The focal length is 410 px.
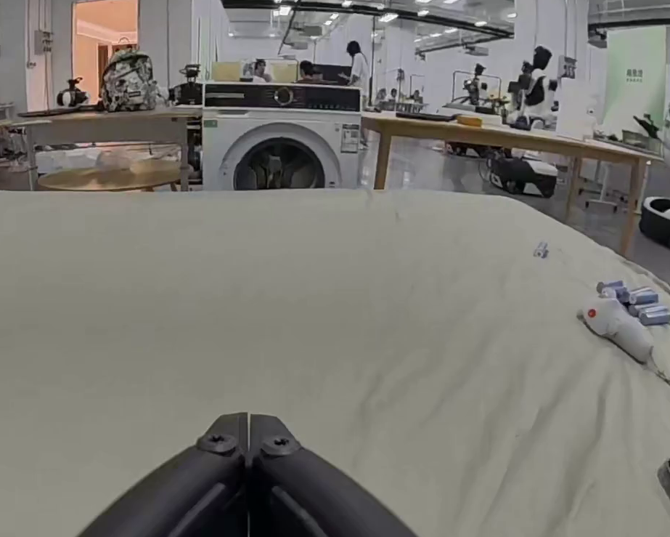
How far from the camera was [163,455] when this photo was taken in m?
0.28

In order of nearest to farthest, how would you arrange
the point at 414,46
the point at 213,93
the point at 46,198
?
the point at 46,198 < the point at 213,93 < the point at 414,46

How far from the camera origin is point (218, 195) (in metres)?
0.97

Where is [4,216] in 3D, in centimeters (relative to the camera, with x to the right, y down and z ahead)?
(-70.1, -10.3, 68.2)

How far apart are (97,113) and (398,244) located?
54.48 inches

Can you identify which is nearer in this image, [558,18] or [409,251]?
[409,251]

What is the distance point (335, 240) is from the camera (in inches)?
28.50

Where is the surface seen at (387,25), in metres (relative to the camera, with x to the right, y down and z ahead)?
(1.212, -4.599, 7.082)

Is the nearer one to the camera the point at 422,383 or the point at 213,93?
the point at 422,383

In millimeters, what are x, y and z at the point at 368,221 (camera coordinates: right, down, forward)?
(69, -93, 837)

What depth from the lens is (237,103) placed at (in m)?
1.37

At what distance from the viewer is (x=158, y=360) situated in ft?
1.24

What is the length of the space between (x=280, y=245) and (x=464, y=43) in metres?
7.94

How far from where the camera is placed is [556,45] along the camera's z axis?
545.3cm

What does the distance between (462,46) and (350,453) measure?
8.26m

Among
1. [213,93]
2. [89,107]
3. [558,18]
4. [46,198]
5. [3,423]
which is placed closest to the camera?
[3,423]

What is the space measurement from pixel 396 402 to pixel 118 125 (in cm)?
155.4

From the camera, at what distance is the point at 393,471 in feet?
0.97

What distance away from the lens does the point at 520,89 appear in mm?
4239

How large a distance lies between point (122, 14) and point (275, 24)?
3.04 m

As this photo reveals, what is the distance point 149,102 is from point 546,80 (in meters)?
3.87

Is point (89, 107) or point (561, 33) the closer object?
point (89, 107)

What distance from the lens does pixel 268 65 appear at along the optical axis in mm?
6475
